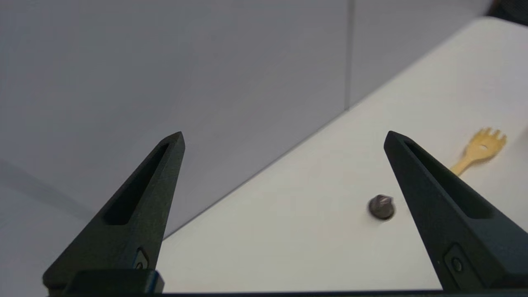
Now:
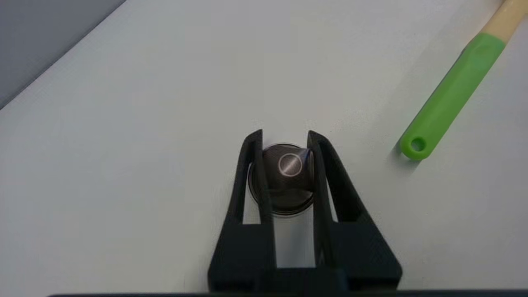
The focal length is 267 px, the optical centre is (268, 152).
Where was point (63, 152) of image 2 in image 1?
[284, 188]
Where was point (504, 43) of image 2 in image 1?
[457, 175]
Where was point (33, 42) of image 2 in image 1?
[280, 149]
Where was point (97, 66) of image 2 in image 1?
[297, 160]
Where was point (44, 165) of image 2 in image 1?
[278, 191]
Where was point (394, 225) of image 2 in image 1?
[406, 232]
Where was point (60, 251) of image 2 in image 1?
[283, 220]
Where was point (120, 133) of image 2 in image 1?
[306, 185]
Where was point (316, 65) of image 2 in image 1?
[383, 172]
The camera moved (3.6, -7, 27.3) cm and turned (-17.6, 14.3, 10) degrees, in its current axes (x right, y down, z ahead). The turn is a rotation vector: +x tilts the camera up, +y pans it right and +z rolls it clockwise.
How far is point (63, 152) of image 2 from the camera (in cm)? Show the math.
Same point in image 1: (284, 188)
Lens distortion: small
With the camera's turn undone = (284, 188) rotated by (17.6, -14.3, -10) degrees = (215, 108)
Parallax in x = 215 - 63 = 152 px
Pixels from centre = 215 - 268 = -53 px
Depth = (focal length · move right - pixels from centre · move ahead) / parallax = (267 · 3.6 - (-53) · 27.3) / 152 = (961.2 - (-1446.9)) / 152 = 2408.1 / 152 = 15.8 cm
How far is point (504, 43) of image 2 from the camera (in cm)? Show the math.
Same point in image 1: (457, 175)
Lens distortion: small
With the camera's turn undone = (457, 175) rotated by (17.6, -14.3, -10) degrees = (369, 69)
Parallax in x = 369 - 504 = -135 px
Pixels from centre = 369 - 268 = 101 px
Depth = (focal length · move right - pixels from centre · move ahead) / parallax = (267 · 3.6 - 101 · 27.3) / (-135) = (961.2 - 2757.3) / (-135) = -1796.1 / (-135) = 13.3 cm
